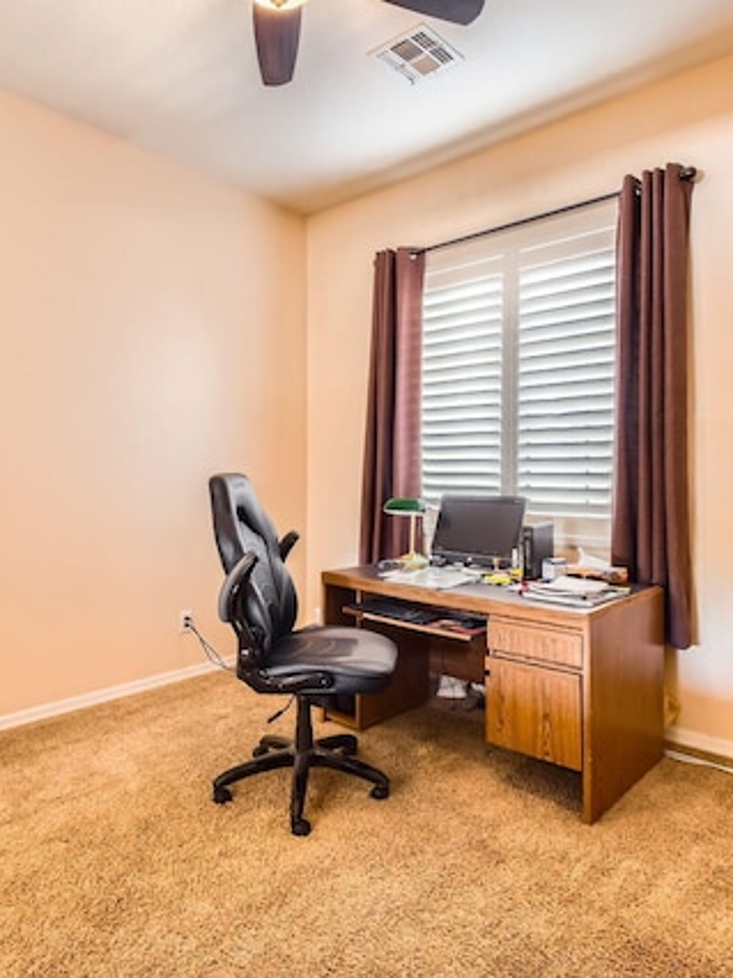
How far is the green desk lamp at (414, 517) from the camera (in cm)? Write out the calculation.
Opposite edges: (405, 497), (406, 568)
True size ≈ 32.3 cm
Apparent size = √((406 - 405)² + (568 - 497)²) = 71 px
Focal length ≈ 640 px
Depth = focal length × true size / apparent size = 640 × 32.3 / 71 = 291.2 cm
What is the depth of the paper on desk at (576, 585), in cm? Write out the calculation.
Opposite edges: (538, 581), (609, 590)
True size ≈ 27.1 cm
Apparent size = √((609 - 538)² + (590 - 581)²) = 72 px
Depth = focal length × true size / apparent size = 640 × 27.1 / 72 = 240.9 cm
